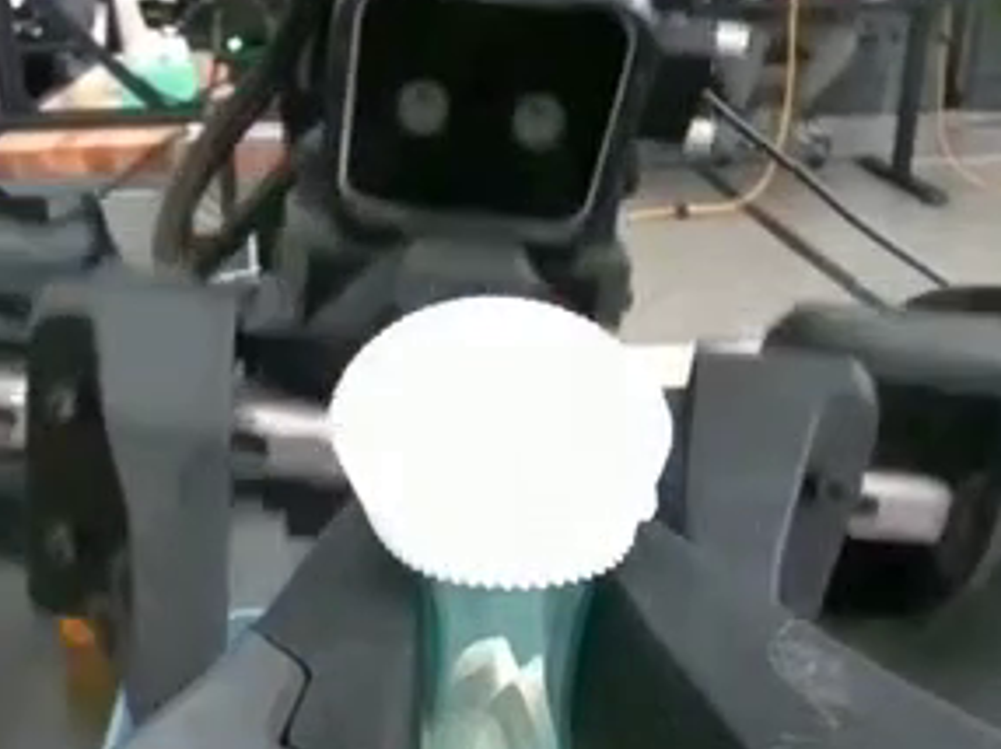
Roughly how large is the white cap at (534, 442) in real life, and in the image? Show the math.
True size: about 2.4 cm
Edges: (334, 442), (670, 442)
Size in pixels = 670 - 334 = 336 px
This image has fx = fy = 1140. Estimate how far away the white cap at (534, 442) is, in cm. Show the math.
Depth = focal length * true size / size in pixels = 1140 * 2.4 / 336 = 8.1 cm
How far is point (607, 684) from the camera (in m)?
0.082
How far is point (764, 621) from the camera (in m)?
0.075
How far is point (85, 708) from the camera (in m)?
0.468
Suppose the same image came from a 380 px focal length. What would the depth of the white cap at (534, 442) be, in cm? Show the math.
Depth = focal length * true size / size in pixels = 380 * 2.4 / 336 = 2.7 cm
